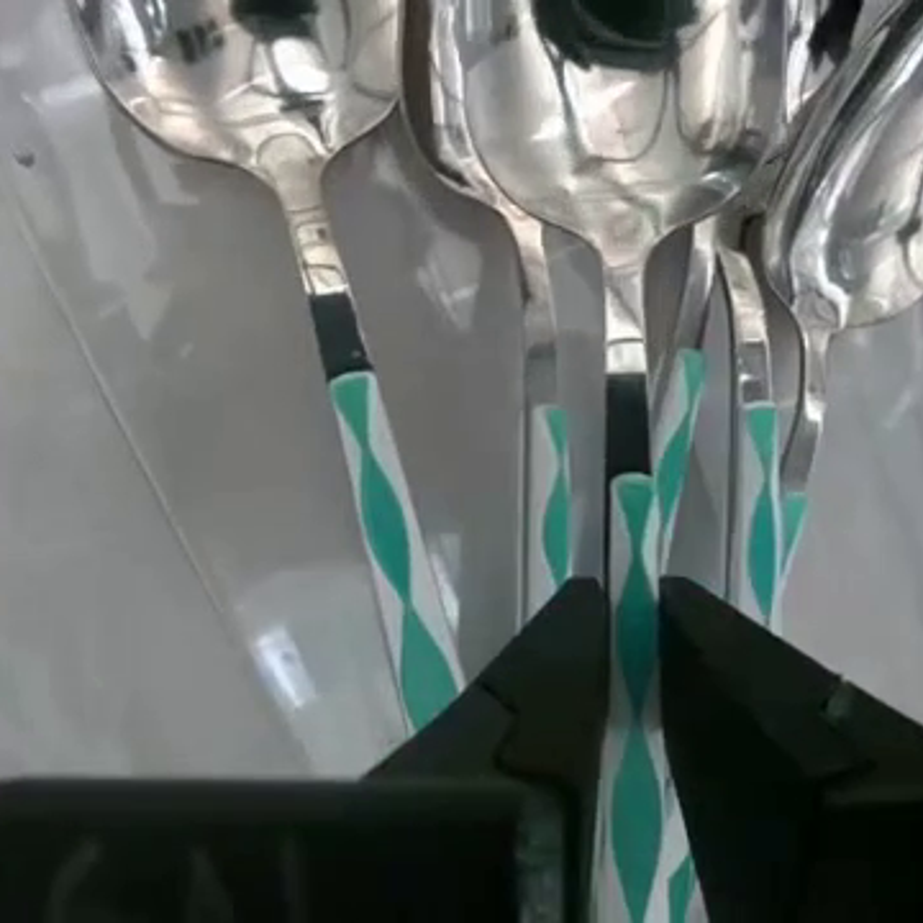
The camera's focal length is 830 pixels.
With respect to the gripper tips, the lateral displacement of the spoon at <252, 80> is 4.7 centimeters to the left.
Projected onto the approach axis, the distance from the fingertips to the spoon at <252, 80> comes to 1.7 centimeters.
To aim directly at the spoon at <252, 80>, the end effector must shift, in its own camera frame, up.
